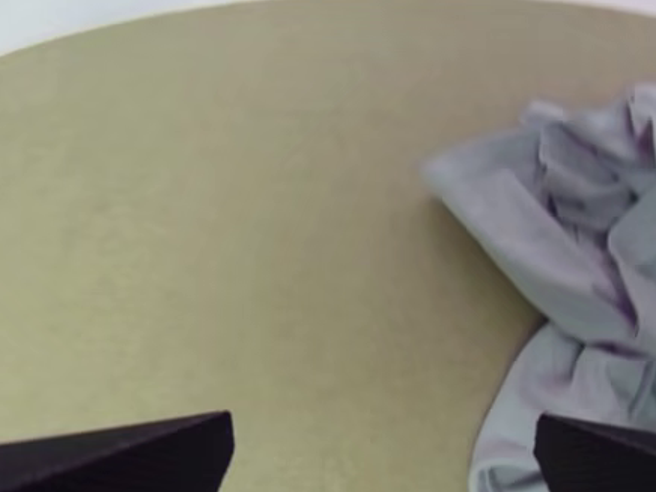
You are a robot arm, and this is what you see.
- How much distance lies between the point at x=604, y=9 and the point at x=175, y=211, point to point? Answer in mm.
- 429 millimetres
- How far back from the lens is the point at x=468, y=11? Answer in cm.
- 39.2 centimetres
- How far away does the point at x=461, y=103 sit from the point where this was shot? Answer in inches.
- 13.0 inches
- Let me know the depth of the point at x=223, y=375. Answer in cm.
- 23.5 centimetres
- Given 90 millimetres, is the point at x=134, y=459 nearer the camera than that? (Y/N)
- Y
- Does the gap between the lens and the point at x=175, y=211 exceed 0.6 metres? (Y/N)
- N
